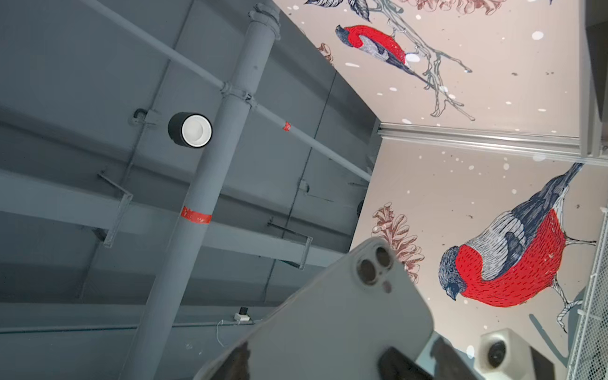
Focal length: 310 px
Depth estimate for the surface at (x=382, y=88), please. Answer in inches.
29.9

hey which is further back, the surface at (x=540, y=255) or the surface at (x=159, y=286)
surface at (x=159, y=286)

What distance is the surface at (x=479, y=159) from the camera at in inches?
29.6

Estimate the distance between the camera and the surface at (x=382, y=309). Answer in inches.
7.6

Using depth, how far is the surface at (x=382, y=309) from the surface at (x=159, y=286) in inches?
74.4

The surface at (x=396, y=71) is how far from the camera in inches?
26.3

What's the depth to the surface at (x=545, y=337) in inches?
23.1

